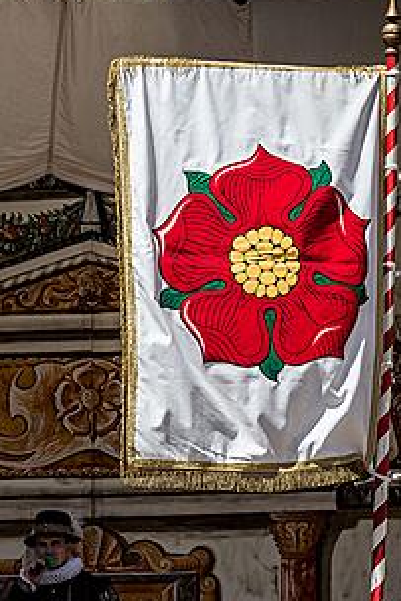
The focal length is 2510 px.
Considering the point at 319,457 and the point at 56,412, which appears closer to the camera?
the point at 319,457

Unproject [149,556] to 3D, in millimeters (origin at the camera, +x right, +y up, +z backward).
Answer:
(-257, -1282, -12564)

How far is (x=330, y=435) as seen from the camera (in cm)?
759

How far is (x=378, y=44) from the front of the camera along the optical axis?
35.6 feet

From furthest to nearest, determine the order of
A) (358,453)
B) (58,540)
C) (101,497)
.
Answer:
1. (101,497)
2. (58,540)
3. (358,453)

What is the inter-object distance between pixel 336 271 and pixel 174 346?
1.79ft

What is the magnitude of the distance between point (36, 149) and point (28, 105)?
0.65ft

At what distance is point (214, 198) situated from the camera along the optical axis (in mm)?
7779

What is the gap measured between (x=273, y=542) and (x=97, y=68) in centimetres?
272

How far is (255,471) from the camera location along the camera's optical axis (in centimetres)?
760

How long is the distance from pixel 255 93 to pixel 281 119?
0.11m

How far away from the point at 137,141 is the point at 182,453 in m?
1.01

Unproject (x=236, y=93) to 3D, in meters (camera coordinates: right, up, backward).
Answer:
(0.11, 0.64, -7.88)

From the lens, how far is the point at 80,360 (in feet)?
42.0

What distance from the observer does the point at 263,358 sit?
7.66 meters

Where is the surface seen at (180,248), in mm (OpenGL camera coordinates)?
(-61, 161, -7754)

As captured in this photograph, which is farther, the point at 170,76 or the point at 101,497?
the point at 101,497

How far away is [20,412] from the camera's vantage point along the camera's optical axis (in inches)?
502

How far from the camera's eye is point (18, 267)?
42.4 ft

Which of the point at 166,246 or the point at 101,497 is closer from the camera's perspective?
the point at 166,246

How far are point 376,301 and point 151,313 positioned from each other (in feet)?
2.27

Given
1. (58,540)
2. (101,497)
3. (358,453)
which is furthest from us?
(101,497)

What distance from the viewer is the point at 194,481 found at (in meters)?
7.60
